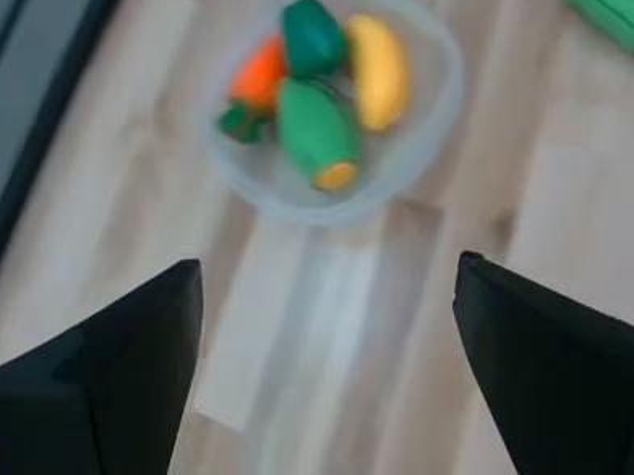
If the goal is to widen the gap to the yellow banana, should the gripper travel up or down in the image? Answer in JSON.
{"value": "down"}

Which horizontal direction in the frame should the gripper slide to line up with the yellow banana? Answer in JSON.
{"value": "right"}

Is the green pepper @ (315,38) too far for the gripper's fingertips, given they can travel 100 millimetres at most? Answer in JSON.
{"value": true}

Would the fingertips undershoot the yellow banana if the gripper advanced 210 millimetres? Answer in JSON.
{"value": true}

